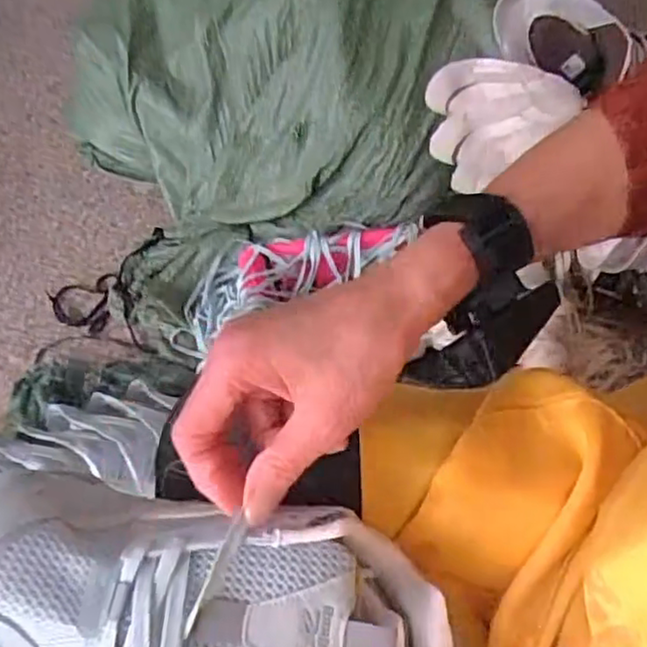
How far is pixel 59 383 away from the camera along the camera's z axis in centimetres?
86.1

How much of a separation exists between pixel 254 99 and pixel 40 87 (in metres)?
0.59

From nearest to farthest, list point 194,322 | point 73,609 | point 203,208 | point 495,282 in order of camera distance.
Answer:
1. point 73,609
2. point 495,282
3. point 194,322
4. point 203,208

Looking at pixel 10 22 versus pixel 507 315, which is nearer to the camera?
pixel 507 315

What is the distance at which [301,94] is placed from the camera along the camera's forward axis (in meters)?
0.89

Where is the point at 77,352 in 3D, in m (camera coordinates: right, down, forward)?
(-0.355, 0.041, 0.942)

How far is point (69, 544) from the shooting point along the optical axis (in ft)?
1.00

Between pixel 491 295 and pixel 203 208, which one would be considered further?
pixel 203 208

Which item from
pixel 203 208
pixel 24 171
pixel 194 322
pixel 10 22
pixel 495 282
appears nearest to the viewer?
pixel 495 282

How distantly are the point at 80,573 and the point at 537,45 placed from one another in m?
0.78

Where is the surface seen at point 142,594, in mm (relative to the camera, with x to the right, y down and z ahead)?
(-79, 118, 291)

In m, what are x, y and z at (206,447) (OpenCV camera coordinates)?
(-0.054, 0.057, 0.304)

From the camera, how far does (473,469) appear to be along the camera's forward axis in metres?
0.36

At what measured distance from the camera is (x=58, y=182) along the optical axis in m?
1.15

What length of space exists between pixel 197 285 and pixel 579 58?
597mm

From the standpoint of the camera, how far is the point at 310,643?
0.29 metres

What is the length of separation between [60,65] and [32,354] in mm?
664

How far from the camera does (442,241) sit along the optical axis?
0.31 meters

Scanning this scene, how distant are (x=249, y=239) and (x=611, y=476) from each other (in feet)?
2.40

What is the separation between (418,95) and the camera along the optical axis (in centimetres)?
82.5

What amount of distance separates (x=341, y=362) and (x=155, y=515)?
132 millimetres

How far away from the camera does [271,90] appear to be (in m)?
0.91
